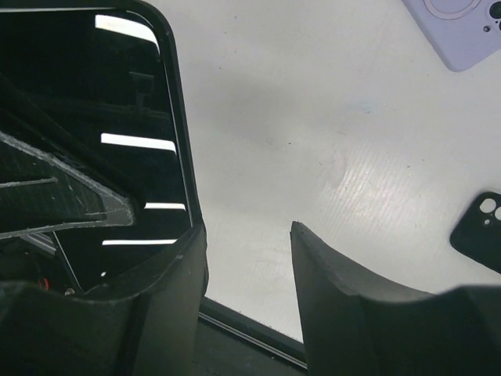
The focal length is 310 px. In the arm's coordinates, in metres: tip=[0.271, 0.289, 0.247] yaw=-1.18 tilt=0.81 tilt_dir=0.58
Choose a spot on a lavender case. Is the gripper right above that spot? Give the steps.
Lavender case: at (462, 27)
Where the gripper would land: (288, 188)
Offset right in the picture ≈ 0.179 m
Offset up in the picture ≈ 0.170 m
Picture right, in the arm's axes = (cos(yaw), sin(yaw)) = (cos(-1.18), sin(-1.18)) = (0.381, -0.925)
Picture up, in the arm's axes = (-sin(yaw), cos(yaw)) = (0.925, 0.381)
Move = offset right × picture right + offset up × picture up = 0.179 × (0.381, -0.925) + 0.170 × (0.925, 0.381) = (0.225, -0.101) m
Target = tip + move = (0.271, 0.289) + (0.225, -0.101) = (0.496, 0.188) m
Length of the move = √(0.225² + (-0.101)²) = 0.247 m
Lined up (within 0.02 m)? 0.247 ≥ 0.02, so no
